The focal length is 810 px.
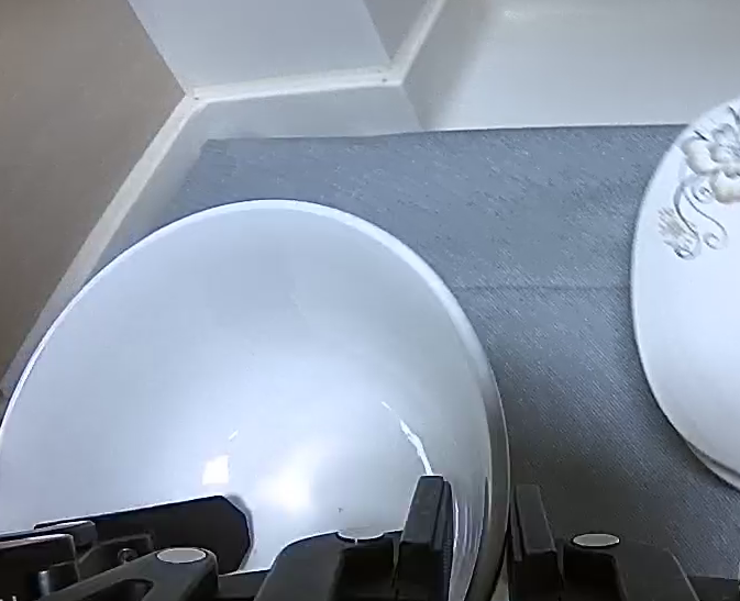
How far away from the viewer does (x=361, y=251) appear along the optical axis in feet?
0.487

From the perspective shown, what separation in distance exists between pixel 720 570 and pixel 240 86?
389mm

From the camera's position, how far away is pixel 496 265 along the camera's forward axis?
0.398 m

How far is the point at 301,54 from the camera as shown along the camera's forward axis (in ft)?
1.519

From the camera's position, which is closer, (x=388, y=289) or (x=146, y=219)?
(x=388, y=289)

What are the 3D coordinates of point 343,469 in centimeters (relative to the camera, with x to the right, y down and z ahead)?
(-0.6, 3.7, 17.9)

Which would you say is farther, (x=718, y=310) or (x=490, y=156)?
(x=490, y=156)

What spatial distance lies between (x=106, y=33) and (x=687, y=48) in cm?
34.8

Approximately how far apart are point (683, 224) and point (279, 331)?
0.215 meters

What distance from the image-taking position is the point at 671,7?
1.574 ft

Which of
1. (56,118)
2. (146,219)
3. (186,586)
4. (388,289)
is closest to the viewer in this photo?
(186,586)

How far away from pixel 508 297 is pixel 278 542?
226mm

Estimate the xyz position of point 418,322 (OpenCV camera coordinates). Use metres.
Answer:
(0.009, 0.004, 0.146)

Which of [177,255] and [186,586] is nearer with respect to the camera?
[186,586]

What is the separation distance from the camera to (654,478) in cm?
29.8

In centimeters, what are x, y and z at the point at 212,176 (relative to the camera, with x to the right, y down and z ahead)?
(-9.9, -7.7, 50.5)

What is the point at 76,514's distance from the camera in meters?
0.168

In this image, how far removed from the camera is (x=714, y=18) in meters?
0.459

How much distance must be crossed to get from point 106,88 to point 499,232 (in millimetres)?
247

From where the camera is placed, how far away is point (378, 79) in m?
0.452

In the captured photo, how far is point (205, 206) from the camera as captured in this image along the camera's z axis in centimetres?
49.2

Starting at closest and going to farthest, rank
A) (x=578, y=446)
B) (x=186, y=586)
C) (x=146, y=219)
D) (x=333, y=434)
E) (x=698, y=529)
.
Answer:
(x=186, y=586) < (x=333, y=434) < (x=698, y=529) < (x=578, y=446) < (x=146, y=219)
